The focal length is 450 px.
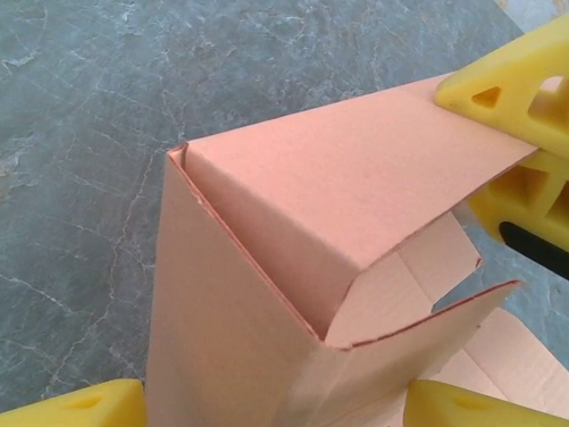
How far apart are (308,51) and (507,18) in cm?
37.9

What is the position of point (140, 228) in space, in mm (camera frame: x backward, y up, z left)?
(-168, -6, 55)

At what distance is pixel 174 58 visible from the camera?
224 millimetres

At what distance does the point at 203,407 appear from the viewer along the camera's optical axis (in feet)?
0.29

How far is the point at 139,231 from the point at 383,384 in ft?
0.38

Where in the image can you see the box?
(251, 336)

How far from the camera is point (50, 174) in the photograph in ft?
0.53

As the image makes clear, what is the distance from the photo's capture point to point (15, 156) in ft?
0.52

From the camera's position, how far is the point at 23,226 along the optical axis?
14.6cm

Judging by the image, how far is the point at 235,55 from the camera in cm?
25.0

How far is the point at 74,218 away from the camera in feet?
0.51

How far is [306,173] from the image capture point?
0.07 metres

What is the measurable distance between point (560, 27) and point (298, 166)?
0.07 m

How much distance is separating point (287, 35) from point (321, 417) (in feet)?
0.85

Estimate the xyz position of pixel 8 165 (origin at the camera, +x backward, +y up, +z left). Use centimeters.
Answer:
(-15.4, 1.7, 9.7)

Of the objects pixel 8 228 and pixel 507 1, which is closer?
pixel 8 228

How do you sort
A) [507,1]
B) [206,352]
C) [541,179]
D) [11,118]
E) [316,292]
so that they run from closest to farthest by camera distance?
[316,292] → [206,352] → [541,179] → [11,118] → [507,1]

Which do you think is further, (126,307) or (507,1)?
(507,1)
